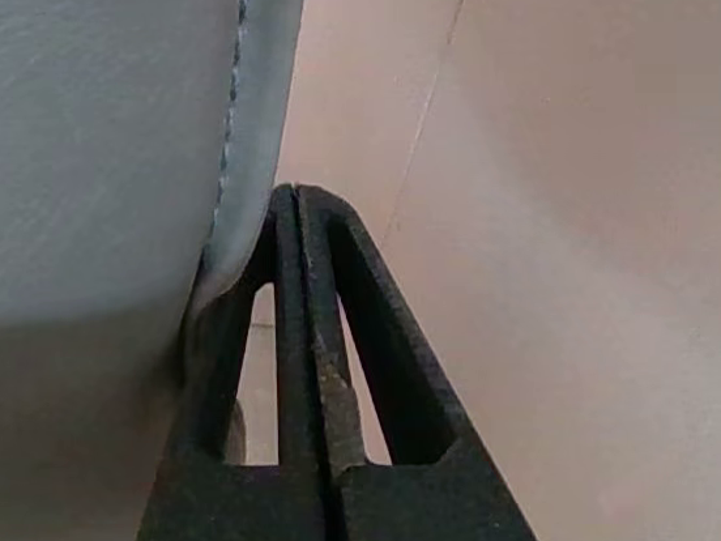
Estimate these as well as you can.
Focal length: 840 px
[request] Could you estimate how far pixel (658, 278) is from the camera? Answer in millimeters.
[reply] It's about 357 mm away.
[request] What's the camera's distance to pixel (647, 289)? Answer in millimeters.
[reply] That's 364 mm.
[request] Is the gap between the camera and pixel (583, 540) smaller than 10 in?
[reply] No.
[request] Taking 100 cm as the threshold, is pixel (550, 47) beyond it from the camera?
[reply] No.
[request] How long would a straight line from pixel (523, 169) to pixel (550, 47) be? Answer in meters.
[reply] Close to 0.066 m.
